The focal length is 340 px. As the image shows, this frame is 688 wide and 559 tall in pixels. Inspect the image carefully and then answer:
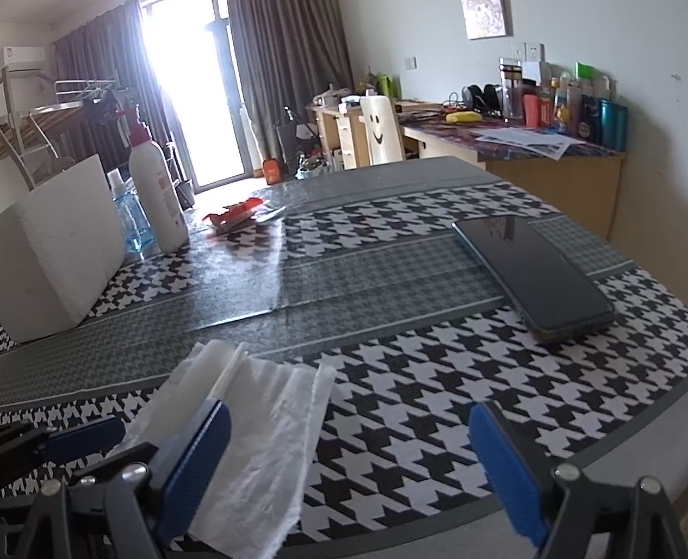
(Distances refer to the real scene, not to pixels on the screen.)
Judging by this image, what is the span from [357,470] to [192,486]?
8.6 cm

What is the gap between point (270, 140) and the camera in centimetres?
335.8

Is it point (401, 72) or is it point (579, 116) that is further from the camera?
point (401, 72)

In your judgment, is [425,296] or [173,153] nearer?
[425,296]

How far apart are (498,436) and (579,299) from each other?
16.0 cm

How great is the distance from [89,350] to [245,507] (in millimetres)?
235

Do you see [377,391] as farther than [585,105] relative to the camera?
No

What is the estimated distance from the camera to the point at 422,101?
73.97 inches

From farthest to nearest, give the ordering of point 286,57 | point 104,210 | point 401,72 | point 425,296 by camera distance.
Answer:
point 286,57
point 401,72
point 104,210
point 425,296

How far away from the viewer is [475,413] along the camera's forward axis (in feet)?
0.335

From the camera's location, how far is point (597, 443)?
4.54 inches

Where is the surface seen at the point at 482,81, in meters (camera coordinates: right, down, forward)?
(0.628, -0.938, 1.259)

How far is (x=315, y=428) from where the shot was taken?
0.156 meters

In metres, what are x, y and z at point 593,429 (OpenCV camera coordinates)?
(0.129, 0.073, 0.123)

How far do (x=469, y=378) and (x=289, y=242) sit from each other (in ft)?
0.763

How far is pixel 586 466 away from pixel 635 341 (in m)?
0.112

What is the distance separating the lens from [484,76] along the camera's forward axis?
3.996 ft

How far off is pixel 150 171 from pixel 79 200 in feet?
0.326

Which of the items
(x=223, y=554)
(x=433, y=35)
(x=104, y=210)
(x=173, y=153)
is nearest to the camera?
(x=223, y=554)

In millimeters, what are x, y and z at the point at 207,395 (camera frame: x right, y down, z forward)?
(-81, 66, 176)

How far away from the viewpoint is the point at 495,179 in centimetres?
44.0

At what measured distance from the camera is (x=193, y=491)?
0.071 metres

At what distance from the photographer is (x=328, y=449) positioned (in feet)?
0.480
